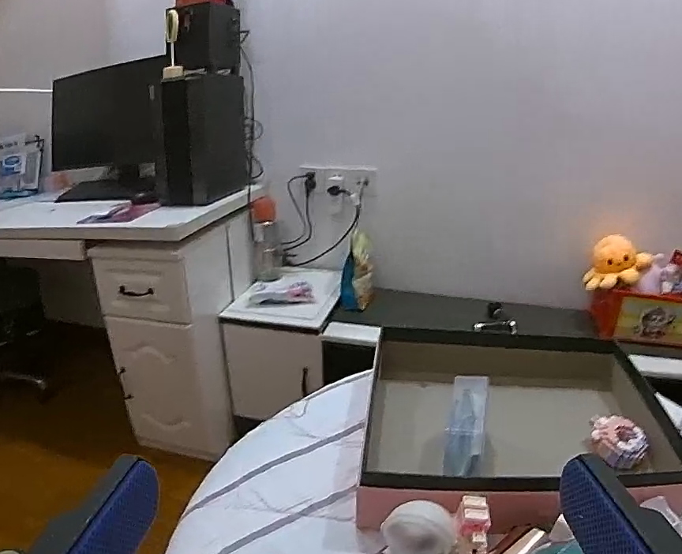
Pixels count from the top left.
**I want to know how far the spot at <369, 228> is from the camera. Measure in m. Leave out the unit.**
1.57

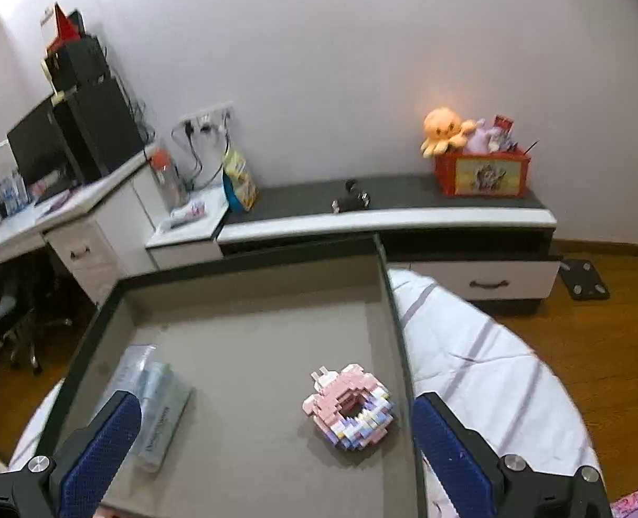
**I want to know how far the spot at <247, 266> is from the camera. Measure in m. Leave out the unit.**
0.31

